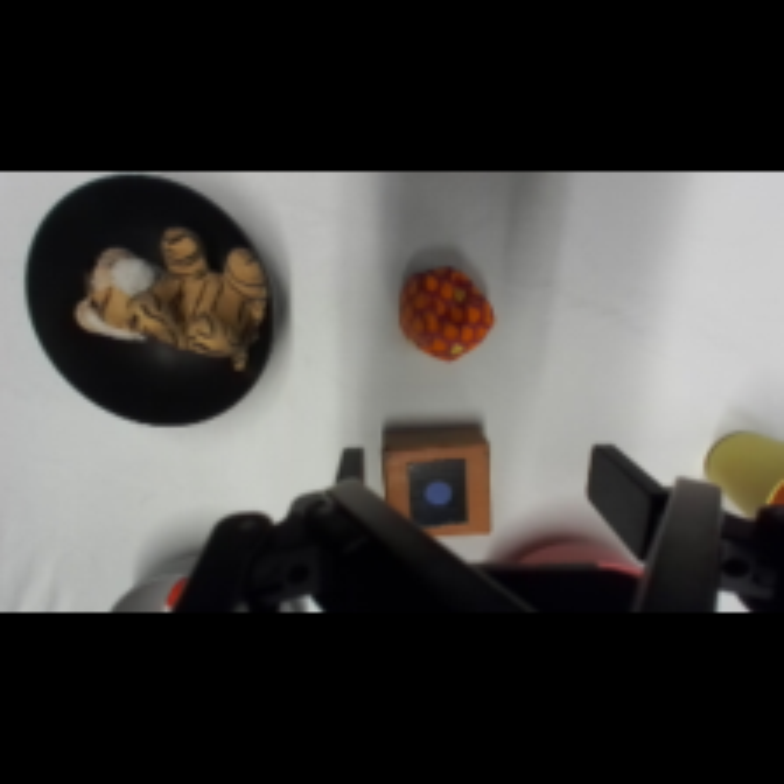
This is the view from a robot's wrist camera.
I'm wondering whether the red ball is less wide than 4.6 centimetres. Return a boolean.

false

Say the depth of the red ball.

31.2 centimetres

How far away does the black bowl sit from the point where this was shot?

34.7 centimetres

